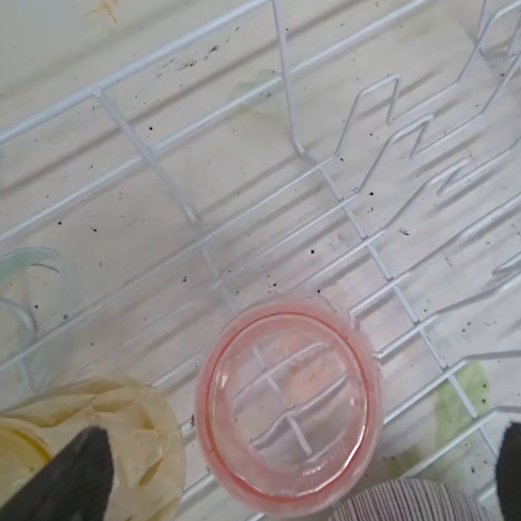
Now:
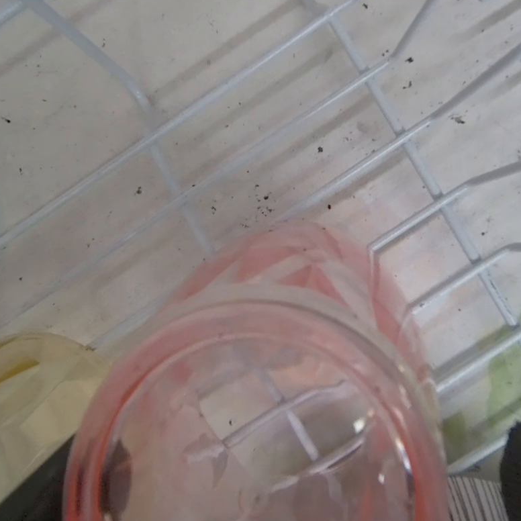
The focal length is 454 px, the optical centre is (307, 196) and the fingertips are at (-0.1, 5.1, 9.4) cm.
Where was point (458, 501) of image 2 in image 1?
[410, 490]
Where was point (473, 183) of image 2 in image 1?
[414, 271]
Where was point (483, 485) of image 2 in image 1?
[431, 486]
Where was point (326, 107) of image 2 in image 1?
[316, 222]
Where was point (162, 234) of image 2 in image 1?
[199, 310]
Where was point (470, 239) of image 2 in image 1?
[417, 314]
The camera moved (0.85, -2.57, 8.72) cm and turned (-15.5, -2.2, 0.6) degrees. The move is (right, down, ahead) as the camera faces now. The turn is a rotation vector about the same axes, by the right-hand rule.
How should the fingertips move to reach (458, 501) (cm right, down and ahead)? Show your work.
Match in image 1: (410, 490)
Lens distortion: small
Corrected for the turn = (410, 490) rotated by (15.5, 2.2, -0.6) degrees = (417, 339)
Shift in y = 339 - 501 = -162 px
Pixels from centre = 339 - 196 = 143 px
Depth = (focal length × move down - pixels from centre × move ahead) / shift = (454 × (-2.57) - 143 × 8.72) / (-162) = (-1166.78 - 1246.96) / (-162) = -2413.74 / (-162) = 14.9 cm
Right of the camera ≈ 5.0 cm
Down from the camera ≈ 9.4 cm
Offset = (right, down, depth) - fingertips = (5.0, 9.4, 14.9) - (-0.1, 5.1, 9.4) = (5.1, 4.3, 5.5) cm
Would the fingertips close on that exact spot? no
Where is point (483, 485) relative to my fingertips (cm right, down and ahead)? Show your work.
Match in image 1: (431, 486)
Lens distortion: small
Corrected for the turn = (431, 486) rotated by (15.5, 2.2, -0.6) degrees = (436, 336)
Shift in y = 336 - 485 = -149 px
Pixels from centre = 336 - 196 = 140 px
Depth = (focal length × move down - pixels from centre × move ahead) / shift = (454 × (-2.57) - 140 × 8.72) / (-149) = (-1166.78 - 1220.8) / (-149) = -2387.58 / (-149) = 16.0 cm
Right of the camera ≈ 6.2 cm
Down from the camera ≈ 9.6 cm
Offset = (right, down, depth) - fingertips = (6.2, 9.6, 16.0) - (-0.1, 5.1, 9.4) = (6.3, 4.5, 6.6) cm
Would the fingertips close on that exact spot? no
